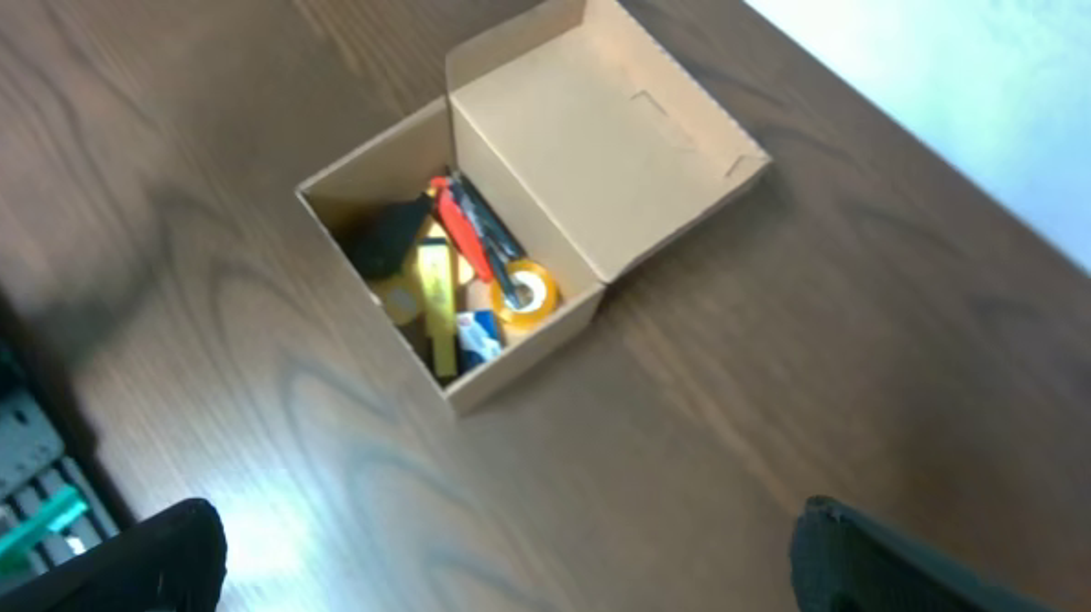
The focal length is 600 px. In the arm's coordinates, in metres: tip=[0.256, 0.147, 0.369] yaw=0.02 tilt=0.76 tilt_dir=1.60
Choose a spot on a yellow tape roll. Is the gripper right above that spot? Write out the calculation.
Yellow tape roll: at (534, 283)
Going straight down, the gripper lands at: (503, 533)
Gap right in the picture ≈ 0.024 m
Gap up in the picture ≈ 0.198 m
Picture right, in the arm's axes = (cos(yaw), sin(yaw)) = (cos(0.02), sin(0.02)) = (1.000, 0.020)
Picture up, in the arm's axes = (-sin(yaw), cos(yaw)) = (-0.020, 1.000)
Move = gap right × picture right + gap up × picture up = 0.024 × (1.000, 0.020) + 0.198 × (-0.020, 1.000) = (0.020, 0.198) m
Target = tip + move = (0.256, 0.147) + (0.020, 0.198) = (0.276, 0.345) m
Distance to move = √(0.020² + 0.198²) = 0.199 m
Lined up (within 0.02 m)? 0.199 ≥ 0.02, so no
